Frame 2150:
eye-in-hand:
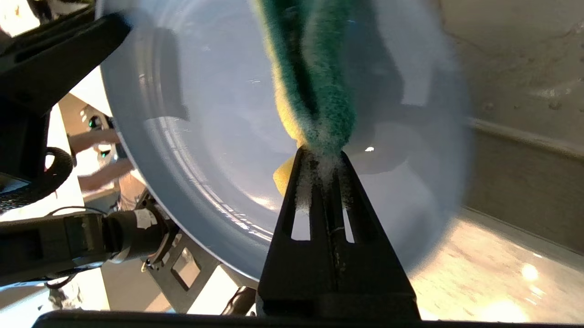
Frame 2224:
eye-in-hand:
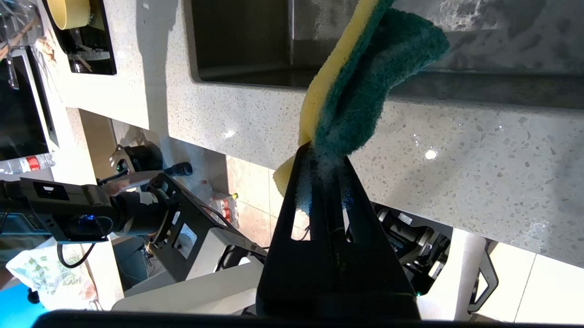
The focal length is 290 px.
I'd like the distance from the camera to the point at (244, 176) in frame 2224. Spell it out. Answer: One hundred eighty-four centimetres.
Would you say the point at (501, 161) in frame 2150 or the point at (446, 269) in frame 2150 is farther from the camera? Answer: The point at (501, 161) in frame 2150.
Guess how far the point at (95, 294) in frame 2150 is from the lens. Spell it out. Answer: One hundred twenty-six centimetres.
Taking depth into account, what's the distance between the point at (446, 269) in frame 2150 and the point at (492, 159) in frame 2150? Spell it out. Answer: Fifteen centimetres.
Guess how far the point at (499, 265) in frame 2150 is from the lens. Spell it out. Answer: Twenty centimetres.
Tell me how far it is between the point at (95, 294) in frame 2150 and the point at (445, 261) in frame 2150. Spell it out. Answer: One hundred fifty-one centimetres.
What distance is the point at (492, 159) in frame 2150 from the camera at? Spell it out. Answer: Thirty centimetres.
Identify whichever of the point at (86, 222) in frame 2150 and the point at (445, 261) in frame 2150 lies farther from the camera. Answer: The point at (86, 222) in frame 2150.
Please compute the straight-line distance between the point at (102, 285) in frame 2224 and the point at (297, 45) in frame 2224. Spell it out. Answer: One hundred forty-five centimetres.
